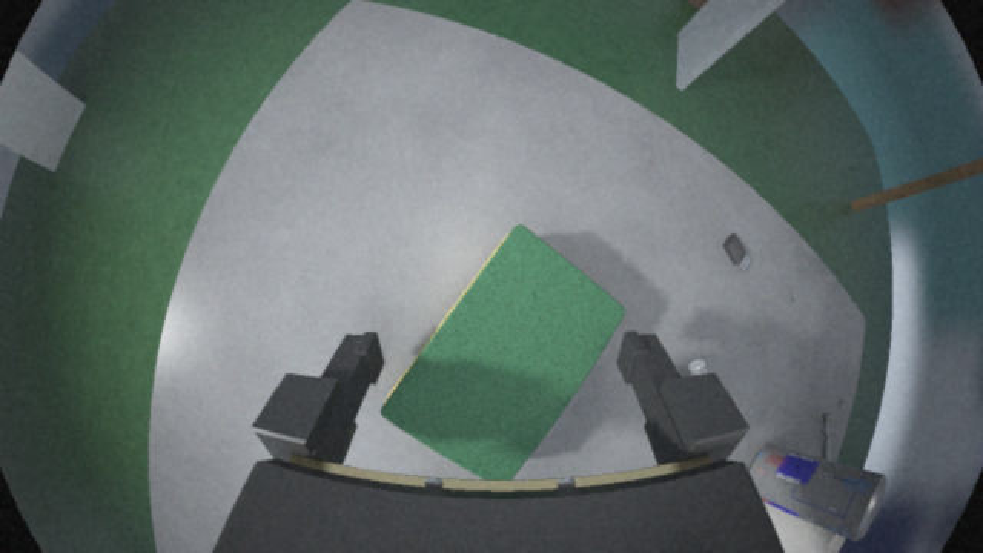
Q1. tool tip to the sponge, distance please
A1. Distance is 0.6 centimetres.

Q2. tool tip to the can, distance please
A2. Distance is 26.8 centimetres.

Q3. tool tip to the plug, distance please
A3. Distance is 19.6 centimetres.

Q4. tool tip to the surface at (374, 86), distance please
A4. Distance is 17.5 centimetres.

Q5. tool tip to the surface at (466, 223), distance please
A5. Distance is 7.3 centimetres.

